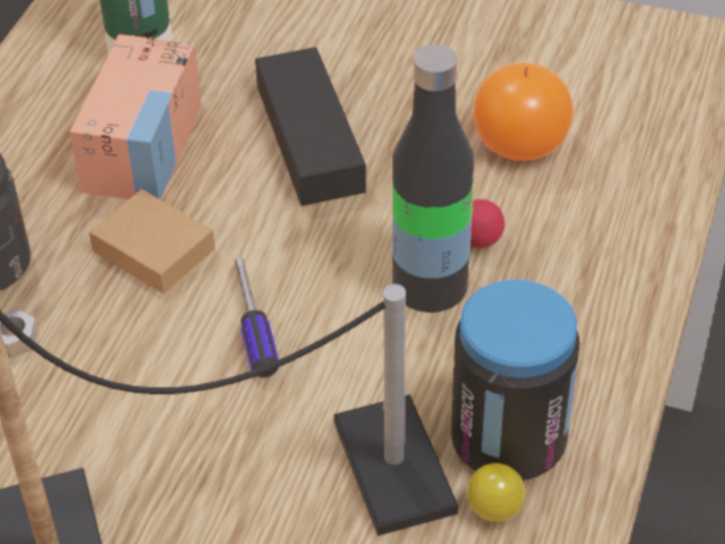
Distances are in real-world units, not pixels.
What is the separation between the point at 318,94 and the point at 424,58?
0.939 feet

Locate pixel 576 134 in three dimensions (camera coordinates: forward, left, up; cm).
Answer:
(138.1, -18.6, 12.0)

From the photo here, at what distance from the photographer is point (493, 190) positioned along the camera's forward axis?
133.4cm

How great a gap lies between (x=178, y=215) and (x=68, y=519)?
29.3 cm

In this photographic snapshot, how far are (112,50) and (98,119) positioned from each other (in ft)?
0.291

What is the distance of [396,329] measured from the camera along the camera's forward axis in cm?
101.8

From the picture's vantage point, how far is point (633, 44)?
4.801 ft

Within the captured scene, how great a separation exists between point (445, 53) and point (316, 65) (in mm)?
315

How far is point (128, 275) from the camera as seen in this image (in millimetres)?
1274

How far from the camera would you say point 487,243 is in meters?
1.270

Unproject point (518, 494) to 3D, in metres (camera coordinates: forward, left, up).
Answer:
(1.087, -0.106, -0.152)

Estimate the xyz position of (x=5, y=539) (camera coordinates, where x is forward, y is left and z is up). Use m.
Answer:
(1.085, 0.245, -0.184)

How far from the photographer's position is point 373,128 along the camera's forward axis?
54.70 inches

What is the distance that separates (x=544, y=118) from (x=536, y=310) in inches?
11.20

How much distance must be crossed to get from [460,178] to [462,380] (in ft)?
0.513

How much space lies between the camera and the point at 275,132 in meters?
1.376

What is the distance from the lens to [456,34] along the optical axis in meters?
1.477

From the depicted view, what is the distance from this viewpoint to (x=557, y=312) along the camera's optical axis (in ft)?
3.498
